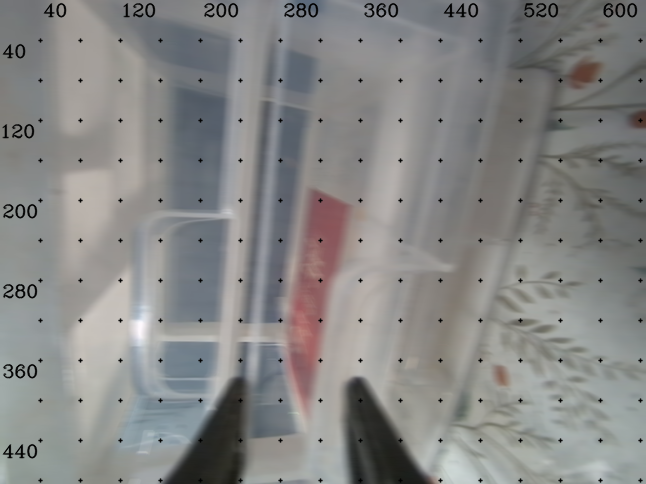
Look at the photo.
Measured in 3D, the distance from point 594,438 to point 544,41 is 6.3in.
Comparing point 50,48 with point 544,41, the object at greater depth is point 544,41.
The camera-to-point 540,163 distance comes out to 5.4in.
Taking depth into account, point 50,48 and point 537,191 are 7.5in apart.
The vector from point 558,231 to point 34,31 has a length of 7.7in.
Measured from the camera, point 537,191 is 5.4in away.
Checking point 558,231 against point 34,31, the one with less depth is point 34,31.
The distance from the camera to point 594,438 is 4.5in.
